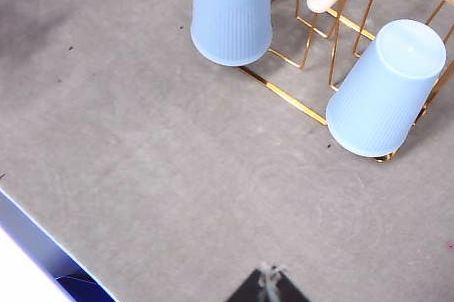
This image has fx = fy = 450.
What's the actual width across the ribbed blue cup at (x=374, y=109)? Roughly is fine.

0.06 m

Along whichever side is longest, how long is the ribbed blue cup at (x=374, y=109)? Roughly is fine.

0.13 m

